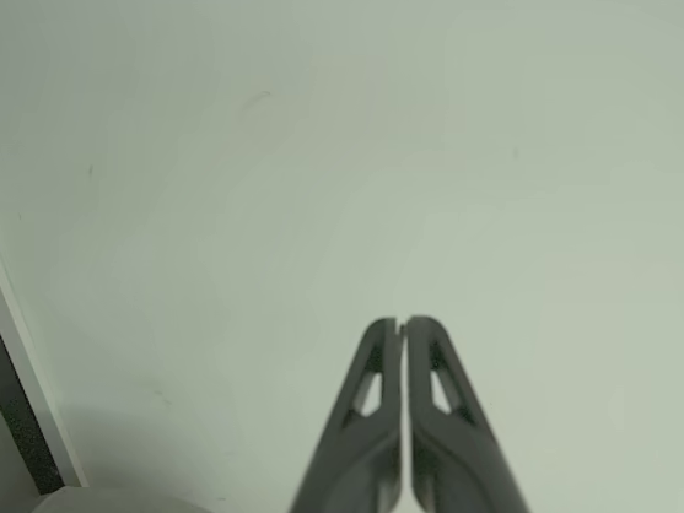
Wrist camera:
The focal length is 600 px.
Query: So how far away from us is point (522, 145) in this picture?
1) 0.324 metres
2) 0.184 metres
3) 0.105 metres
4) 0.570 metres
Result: 4
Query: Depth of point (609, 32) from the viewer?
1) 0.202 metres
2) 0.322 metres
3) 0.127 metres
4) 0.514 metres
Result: 4
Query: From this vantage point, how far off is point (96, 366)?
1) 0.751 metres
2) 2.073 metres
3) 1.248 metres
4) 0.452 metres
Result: 1
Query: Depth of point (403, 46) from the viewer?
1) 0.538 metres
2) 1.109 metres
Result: 1
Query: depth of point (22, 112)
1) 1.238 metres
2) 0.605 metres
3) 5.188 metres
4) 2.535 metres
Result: 2
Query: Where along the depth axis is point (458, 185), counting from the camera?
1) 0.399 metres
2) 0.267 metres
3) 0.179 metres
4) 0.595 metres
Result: 4
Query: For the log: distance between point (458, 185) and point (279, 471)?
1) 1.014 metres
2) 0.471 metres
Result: 2
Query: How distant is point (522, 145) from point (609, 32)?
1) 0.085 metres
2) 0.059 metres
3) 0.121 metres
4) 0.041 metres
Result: 3
